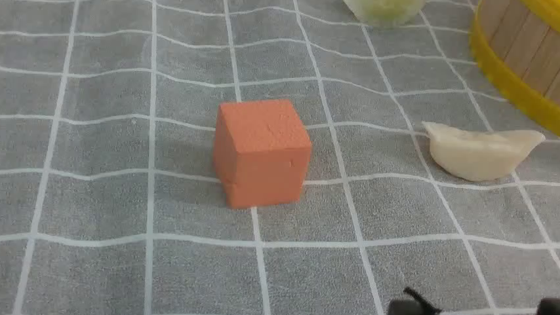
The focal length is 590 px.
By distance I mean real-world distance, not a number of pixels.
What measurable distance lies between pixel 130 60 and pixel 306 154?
0.145 meters

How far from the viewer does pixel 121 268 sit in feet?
0.781

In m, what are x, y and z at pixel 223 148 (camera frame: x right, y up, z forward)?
(-0.026, 0.004, 0.274)

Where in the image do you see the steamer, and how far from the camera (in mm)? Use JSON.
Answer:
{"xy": [549, 61], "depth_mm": 356}

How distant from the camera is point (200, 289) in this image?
0.777 ft

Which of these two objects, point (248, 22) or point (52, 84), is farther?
point (248, 22)

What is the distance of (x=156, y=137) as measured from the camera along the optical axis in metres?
0.302

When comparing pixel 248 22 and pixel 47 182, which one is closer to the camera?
pixel 47 182

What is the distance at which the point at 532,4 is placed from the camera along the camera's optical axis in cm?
36.3

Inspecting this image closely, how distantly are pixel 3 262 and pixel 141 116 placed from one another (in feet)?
0.365

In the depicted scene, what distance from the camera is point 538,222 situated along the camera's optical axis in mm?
308

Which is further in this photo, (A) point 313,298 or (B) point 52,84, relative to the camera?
(B) point 52,84

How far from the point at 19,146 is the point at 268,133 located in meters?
0.121

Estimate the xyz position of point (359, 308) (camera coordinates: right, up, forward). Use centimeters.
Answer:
(3.3, -6.3, 24.6)

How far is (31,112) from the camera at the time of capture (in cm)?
30.0

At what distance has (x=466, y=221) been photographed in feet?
0.977

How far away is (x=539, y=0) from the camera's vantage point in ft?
1.174

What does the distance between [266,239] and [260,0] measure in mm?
226
